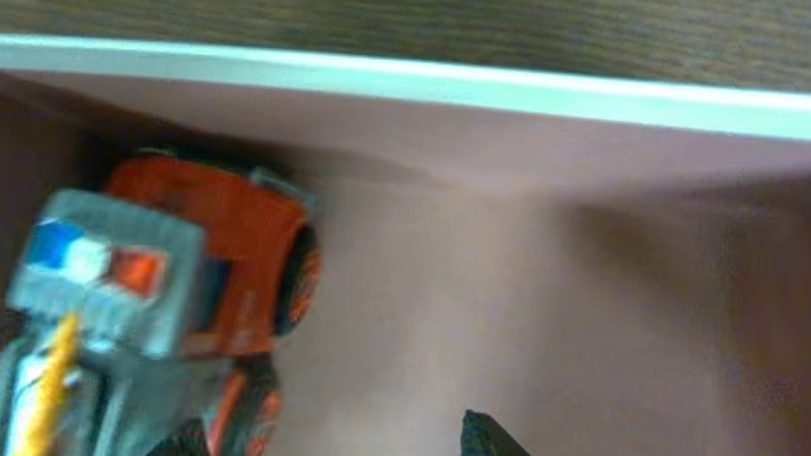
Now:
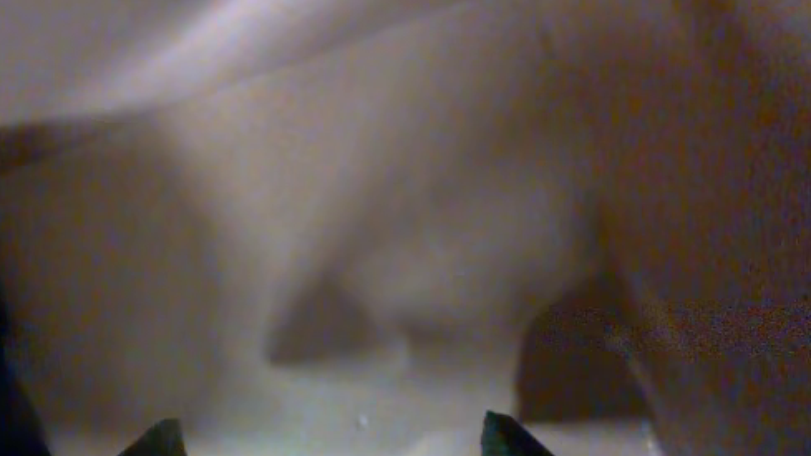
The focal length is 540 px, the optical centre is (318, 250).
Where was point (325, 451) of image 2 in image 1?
hidden
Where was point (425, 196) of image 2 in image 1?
[654, 303]
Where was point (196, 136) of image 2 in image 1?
[507, 211]
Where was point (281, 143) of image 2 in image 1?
[565, 235]
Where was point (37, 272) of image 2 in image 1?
[356, 261]
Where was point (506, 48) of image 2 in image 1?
[739, 228]
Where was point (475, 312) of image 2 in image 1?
[665, 391]
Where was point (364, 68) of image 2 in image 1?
[639, 208]
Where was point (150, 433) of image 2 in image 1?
on the gripper
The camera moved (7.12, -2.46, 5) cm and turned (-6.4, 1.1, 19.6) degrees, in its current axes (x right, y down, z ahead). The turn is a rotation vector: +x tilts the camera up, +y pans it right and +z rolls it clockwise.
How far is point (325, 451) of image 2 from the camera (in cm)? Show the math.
Match in image 1: hidden, so can't triangulate
Depth by eye ≈ 11.8 cm
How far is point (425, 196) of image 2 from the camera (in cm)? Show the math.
Match in image 1: (654, 303)
Lens distortion: small
Without the rotation = (654, 303) rotated by (6.4, -1.1, -19.6) degrees = (630, 130)
Parallax in x = 630 − 425 = 205 px
Pixels from centre = 630 − 318 = 312 px
Depth = (focal length × move right − pixels from centre × move ahead) ÷ parallax = (540 × 7.12 − 312 × 5) ÷ 205 = (3844.8 − 1560) ÷ 205 = 2284.8 ÷ 205 = 11.1 cm
